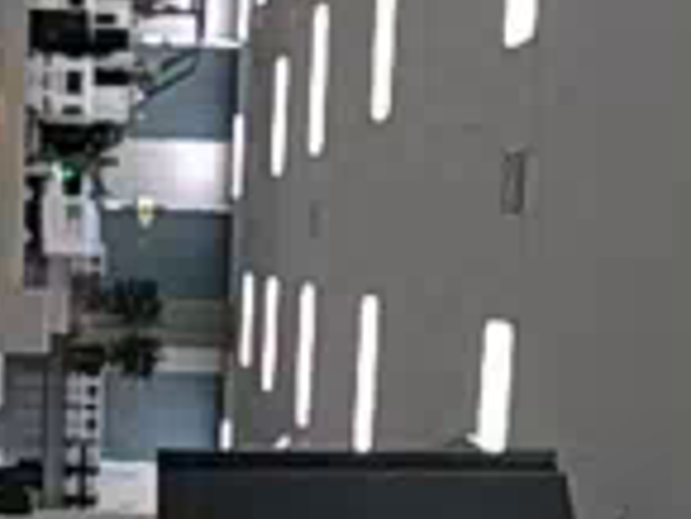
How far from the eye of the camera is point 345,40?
8.12m

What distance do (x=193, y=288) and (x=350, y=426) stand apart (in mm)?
5470

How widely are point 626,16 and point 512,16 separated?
1063 millimetres

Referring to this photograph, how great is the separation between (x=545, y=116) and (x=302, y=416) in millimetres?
4641

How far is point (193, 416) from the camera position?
12.17 meters

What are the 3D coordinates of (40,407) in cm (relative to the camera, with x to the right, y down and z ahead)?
(-348.5, 167.5, 1135.5)

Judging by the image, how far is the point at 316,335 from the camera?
8234 mm

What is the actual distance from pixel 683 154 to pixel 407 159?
316.8 centimetres

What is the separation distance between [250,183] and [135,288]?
205.3 centimetres

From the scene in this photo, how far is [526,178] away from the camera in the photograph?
14.949ft

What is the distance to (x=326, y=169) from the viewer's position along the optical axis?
8.45 metres

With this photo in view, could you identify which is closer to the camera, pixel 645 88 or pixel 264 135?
pixel 645 88

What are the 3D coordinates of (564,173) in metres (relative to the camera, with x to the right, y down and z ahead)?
(0.802, -0.314, 4.170)

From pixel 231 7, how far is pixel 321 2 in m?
3.55

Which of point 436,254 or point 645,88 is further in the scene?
point 436,254

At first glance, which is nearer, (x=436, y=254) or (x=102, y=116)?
(x=436, y=254)

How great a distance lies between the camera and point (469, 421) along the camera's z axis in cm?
498.2

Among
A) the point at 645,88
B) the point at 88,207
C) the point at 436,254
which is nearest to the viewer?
the point at 645,88

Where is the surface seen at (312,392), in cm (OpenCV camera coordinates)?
(-28.0, 104.8, 811.5)

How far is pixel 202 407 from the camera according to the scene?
12181 millimetres

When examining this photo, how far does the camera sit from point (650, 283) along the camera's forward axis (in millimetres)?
3476

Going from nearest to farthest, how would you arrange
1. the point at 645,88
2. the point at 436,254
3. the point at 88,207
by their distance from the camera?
the point at 645,88 → the point at 436,254 → the point at 88,207

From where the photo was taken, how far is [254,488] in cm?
173.3
